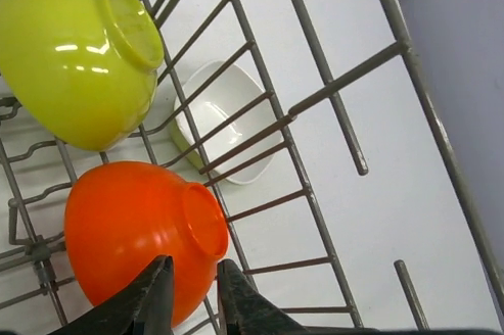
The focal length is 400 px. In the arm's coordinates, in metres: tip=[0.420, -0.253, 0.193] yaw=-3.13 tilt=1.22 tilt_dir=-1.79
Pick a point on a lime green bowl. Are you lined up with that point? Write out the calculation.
Lime green bowl: pixel (74, 41)
Where the gripper would land if it went straight down: (84, 295)
Error right in the image ≈ -0.043 m
Error up in the image ≈ 0.119 m
Image right, in the arm's axes = (cos(yaw), sin(yaw)) = (cos(-3.13), sin(-3.13)) = (-1.000, -0.012)
Image up, in the arm's axes = (-sin(yaw), cos(yaw)) = (0.012, -1.000)
Move = error right × image right + error up × image up = -0.043 × (-1.000, -0.012) + 0.119 × (0.012, -1.000) = (0.044, -0.118) m
New position = tip + move = (0.420, -0.253) + (0.044, -0.118) = (0.464, -0.371) m
Distance to move = √(0.044² + (-0.118)²) = 0.126 m
Lined up (within 0.02 m)? 0.126 ≥ 0.02, so no
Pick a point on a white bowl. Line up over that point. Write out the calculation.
White bowl: pixel (233, 90)
Where the gripper would land if it went straight down: (84, 295)
Error right in the image ≈ 0.120 m
Error up in the image ≈ 0.195 m
Image right, in the arm's axes = (cos(yaw), sin(yaw)) = (cos(-3.13), sin(-3.13)) = (-1.000, -0.012)
Image up, in the arm's axes = (-sin(yaw), cos(yaw)) = (0.012, -1.000)
Move = error right × image right + error up × image up = 0.120 × (-1.000, -0.012) + 0.195 × (0.012, -1.000) = (-0.118, -0.196) m
New position = tip + move = (0.420, -0.253) + (-0.118, -0.196) = (0.302, -0.449) m
Distance to move = √((-0.118)² + (-0.196)²) = 0.229 m
Already lined up (within 0.02 m)? 0.229 ≥ 0.02, so no
